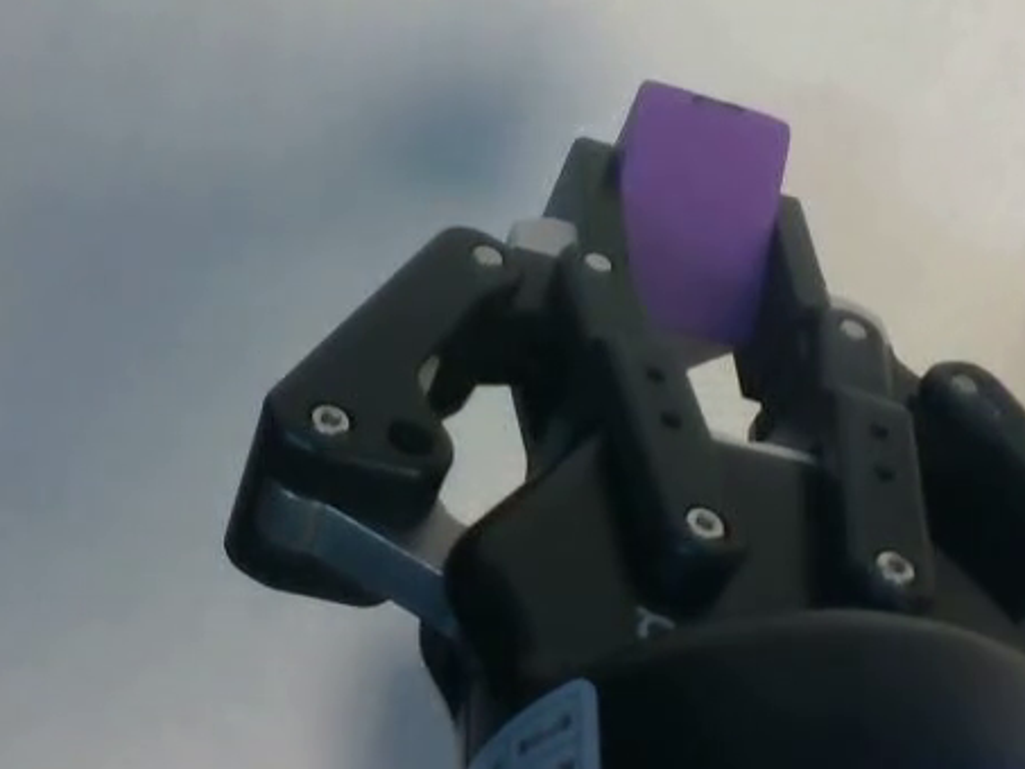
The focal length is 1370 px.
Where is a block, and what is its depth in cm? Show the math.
Location: (702, 206)
Endpoints: (621, 203), (772, 231)
Size in the image = √((772 - 621)² + (231 - 203)²) = 154 px
Physical size ≈ 2.4 cm
Depth = focal length · physical size / size in the image = 1370 · 2.4 / 154 = 21.4 cm
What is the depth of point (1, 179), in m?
0.33
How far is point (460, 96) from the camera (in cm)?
31.5
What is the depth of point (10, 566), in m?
0.41
